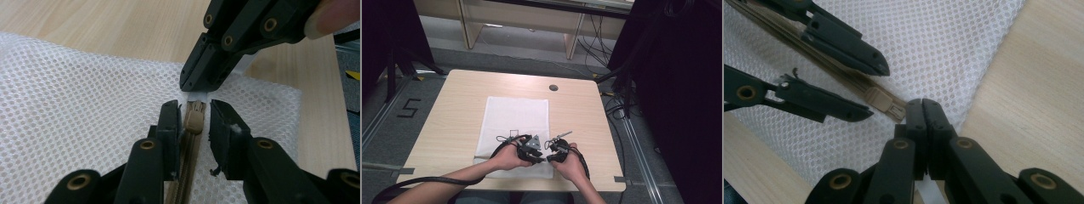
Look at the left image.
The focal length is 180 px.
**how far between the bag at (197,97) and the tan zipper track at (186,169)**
0.047 m.

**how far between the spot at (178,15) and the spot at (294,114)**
0.135 m.

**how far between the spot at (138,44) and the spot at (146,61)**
0.029 m.

